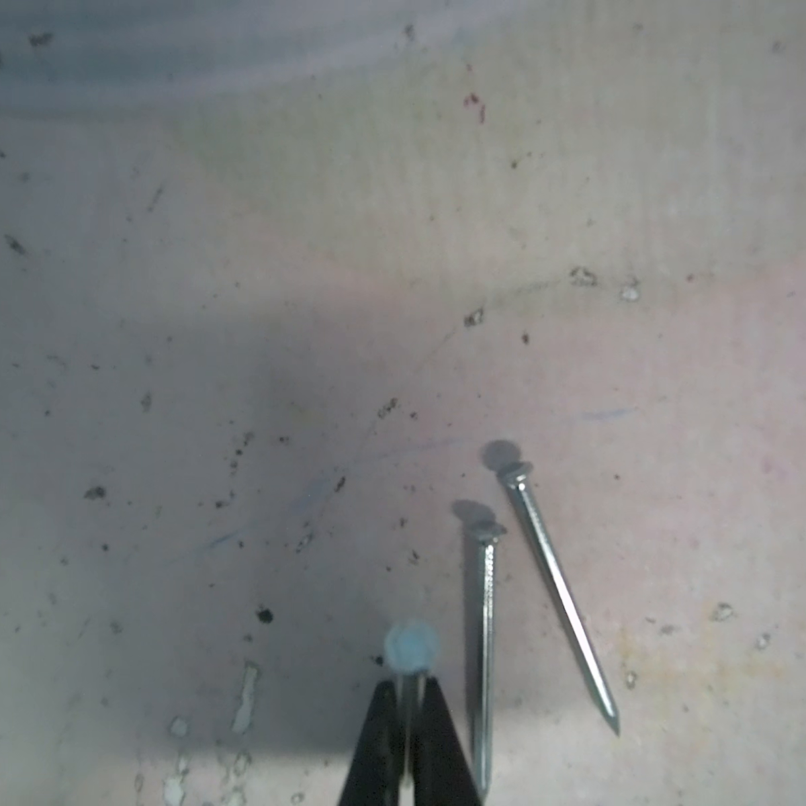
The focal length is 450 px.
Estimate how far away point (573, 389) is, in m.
0.086
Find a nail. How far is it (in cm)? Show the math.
Location: (512, 474)
Endpoints: (511, 465), (619, 716)
Size in the image = √((619 - 511)² + (716 - 465)²) = 273 px
Physical size ≈ 5.6 cm
Depth = focal length · physical size / size in the image = 450 · 5.6 / 273 = 9.2 cm
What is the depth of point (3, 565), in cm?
9.2
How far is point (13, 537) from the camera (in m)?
0.091
